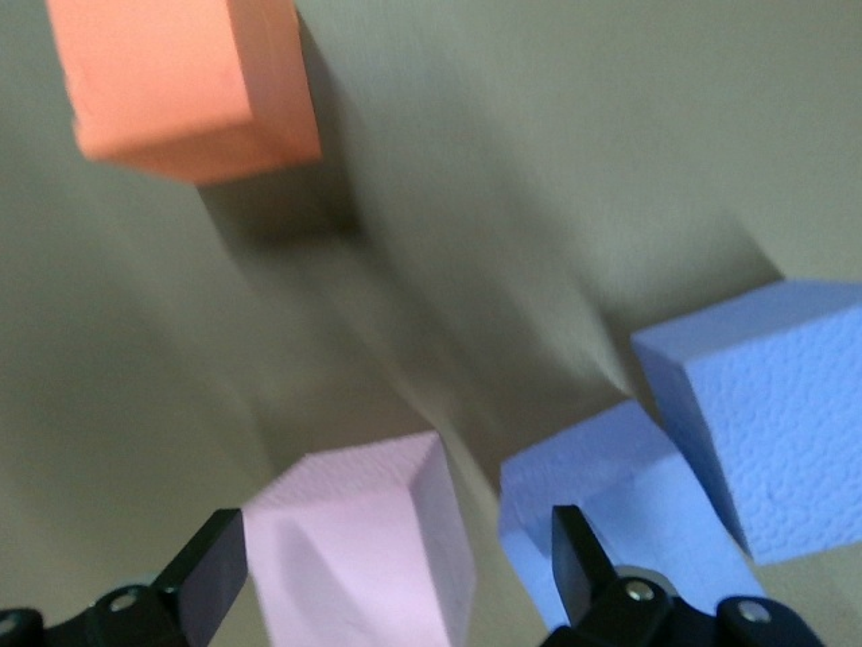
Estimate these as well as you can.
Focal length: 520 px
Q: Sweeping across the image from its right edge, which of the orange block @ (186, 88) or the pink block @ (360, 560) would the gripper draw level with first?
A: the pink block
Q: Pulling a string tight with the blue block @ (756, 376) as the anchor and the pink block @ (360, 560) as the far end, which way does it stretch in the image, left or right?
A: left
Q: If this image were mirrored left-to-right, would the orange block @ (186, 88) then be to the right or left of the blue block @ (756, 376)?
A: right
